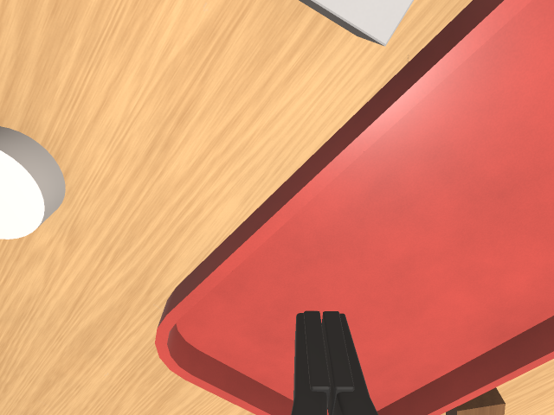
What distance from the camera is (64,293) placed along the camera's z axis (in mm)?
208

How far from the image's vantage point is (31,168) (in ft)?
0.491

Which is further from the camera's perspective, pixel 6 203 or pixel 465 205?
pixel 465 205

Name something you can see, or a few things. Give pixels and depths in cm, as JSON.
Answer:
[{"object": "tray", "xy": [400, 235], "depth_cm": 18.6}, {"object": "block", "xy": [481, 405], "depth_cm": 23.9}]

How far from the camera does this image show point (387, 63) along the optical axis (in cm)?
14.5

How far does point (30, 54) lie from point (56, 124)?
1.15 inches

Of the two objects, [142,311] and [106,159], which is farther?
[142,311]

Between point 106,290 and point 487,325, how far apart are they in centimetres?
23.9

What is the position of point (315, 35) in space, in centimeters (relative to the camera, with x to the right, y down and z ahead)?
(1.5, -6.9, 13.9)

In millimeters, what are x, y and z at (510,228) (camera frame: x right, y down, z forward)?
(124, 11, 184)

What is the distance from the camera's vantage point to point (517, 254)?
0.193 metres

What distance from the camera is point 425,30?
0.139m

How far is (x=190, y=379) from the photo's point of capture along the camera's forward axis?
0.710ft

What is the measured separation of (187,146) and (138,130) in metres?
0.023

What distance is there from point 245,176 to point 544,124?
5.46 inches

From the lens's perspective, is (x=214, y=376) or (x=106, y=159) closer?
(x=106, y=159)

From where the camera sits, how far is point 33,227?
0.530 ft

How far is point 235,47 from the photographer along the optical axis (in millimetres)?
141
